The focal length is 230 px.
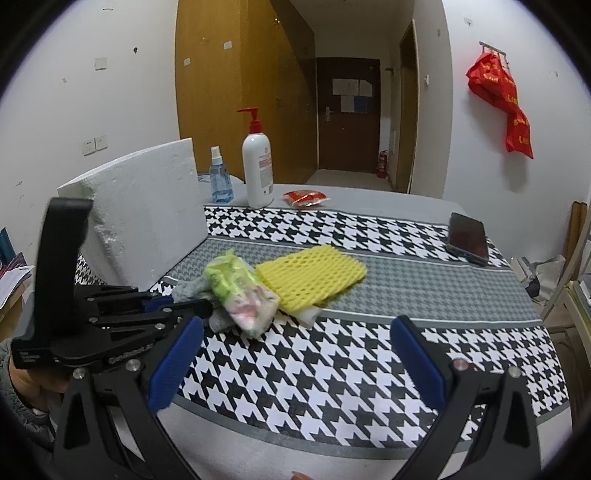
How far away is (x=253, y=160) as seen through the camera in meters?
0.39

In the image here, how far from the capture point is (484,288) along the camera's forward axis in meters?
0.21

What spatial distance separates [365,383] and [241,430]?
0.10m

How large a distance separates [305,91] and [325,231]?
3012mm

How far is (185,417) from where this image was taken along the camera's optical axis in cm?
12.2

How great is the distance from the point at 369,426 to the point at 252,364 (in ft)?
0.34

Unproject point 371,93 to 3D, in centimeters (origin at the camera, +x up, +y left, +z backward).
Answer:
(253.7, -121.2, -284.4)

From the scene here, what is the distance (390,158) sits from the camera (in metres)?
3.02

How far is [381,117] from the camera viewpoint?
119.14 inches

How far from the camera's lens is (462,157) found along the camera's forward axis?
935 millimetres

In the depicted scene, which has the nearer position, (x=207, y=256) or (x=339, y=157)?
(x=207, y=256)

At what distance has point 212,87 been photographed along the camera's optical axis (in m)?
1.18

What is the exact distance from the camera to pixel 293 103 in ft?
7.10

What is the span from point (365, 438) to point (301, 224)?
32.0 centimetres

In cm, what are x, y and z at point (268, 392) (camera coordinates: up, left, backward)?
(-10.6, 2.1, -14.6)

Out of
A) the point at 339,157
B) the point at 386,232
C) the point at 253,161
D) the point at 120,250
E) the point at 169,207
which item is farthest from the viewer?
the point at 339,157

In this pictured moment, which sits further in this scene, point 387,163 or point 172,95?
point 387,163

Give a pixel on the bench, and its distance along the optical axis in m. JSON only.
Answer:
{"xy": [332, 369], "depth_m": 0.161}
